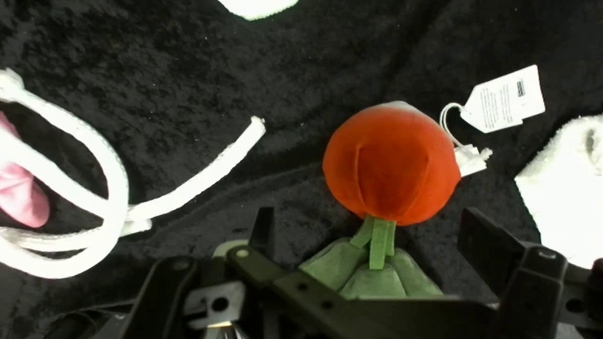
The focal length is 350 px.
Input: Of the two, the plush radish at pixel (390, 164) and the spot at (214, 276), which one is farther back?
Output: The plush radish at pixel (390, 164).
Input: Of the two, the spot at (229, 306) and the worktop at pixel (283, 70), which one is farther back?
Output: The worktop at pixel (283, 70).
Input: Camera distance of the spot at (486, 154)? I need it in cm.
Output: 24.7 cm.
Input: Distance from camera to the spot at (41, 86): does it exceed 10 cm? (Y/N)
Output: Y.
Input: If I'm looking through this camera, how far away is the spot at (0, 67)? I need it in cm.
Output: 25.7 cm.
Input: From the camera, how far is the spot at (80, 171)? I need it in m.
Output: 0.278 m.
